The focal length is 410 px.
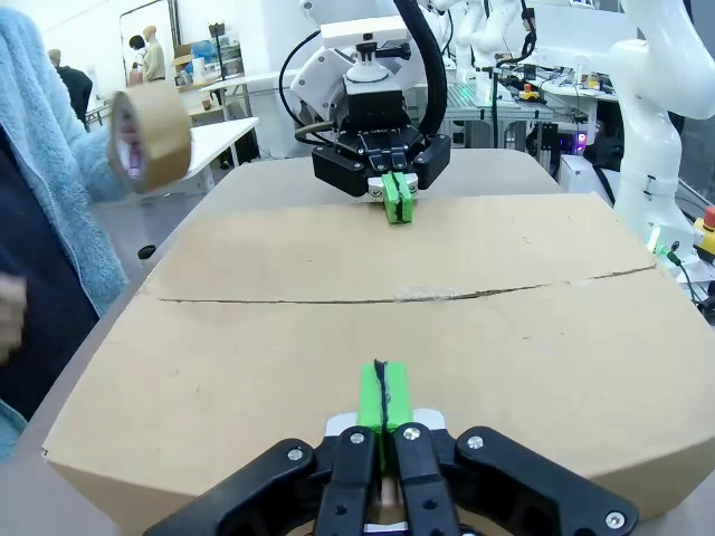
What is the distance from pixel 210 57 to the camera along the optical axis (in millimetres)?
3635

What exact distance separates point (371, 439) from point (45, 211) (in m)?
0.45

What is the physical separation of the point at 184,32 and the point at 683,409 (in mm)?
4850

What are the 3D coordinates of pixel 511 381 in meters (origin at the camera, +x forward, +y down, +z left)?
(0.157, 0.045, -0.065)

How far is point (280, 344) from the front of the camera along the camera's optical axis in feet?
0.63

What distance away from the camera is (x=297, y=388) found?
0.544 ft

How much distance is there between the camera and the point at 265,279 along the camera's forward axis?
0.811ft

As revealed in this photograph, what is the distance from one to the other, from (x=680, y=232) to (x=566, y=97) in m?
1.75

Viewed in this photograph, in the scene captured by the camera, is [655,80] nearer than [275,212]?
No

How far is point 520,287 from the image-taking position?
216mm

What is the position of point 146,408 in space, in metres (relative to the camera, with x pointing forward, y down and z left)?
(0.158, 0.060, 0.093)

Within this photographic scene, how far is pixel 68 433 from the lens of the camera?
149 mm

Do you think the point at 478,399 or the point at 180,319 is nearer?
the point at 478,399

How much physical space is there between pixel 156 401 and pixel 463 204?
0.26 meters

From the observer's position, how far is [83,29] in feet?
11.17

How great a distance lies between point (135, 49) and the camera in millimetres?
3561

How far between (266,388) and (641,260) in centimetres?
24.3

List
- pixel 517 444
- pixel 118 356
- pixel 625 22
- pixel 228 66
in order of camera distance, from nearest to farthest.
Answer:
1. pixel 517 444
2. pixel 118 356
3. pixel 625 22
4. pixel 228 66

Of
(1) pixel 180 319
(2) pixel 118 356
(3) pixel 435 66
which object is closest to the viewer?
(2) pixel 118 356

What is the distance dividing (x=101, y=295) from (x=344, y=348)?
1.308 feet

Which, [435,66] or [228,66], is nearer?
[435,66]

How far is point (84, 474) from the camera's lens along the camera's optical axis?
13.4cm

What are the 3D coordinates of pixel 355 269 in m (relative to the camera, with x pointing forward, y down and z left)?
(0.247, -0.002, -0.001)
